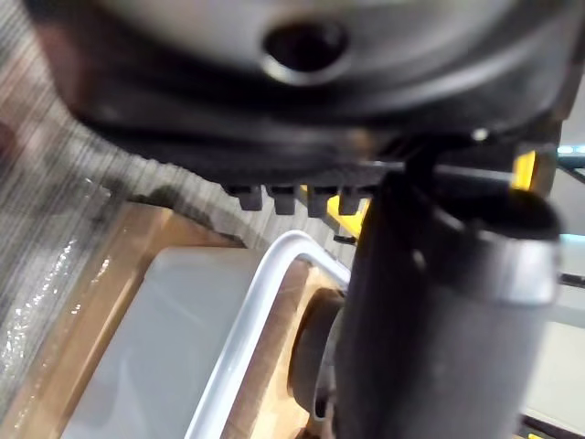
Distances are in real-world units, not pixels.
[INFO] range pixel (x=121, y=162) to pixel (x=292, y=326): 59.7 cm.
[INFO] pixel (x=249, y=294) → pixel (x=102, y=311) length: 40.2 cm.
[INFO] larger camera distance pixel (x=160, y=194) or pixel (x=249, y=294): Pixel (x=160, y=194).
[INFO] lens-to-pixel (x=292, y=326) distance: 32.5 cm.
